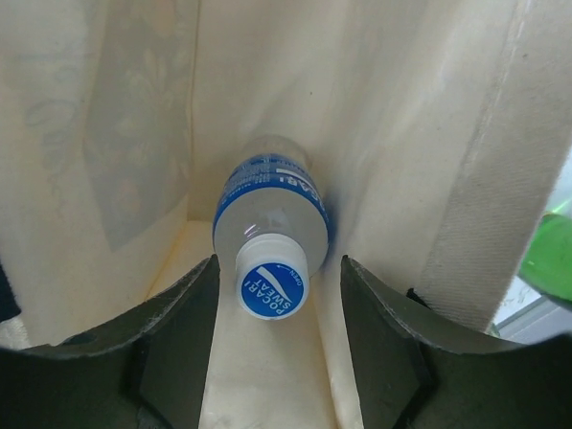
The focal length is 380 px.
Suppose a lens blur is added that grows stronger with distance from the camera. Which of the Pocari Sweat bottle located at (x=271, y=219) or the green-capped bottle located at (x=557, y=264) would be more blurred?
The green-capped bottle
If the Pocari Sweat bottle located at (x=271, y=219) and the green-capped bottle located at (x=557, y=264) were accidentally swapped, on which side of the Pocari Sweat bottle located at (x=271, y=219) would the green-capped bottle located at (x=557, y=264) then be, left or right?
Left
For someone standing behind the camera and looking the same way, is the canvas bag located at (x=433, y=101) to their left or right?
Right
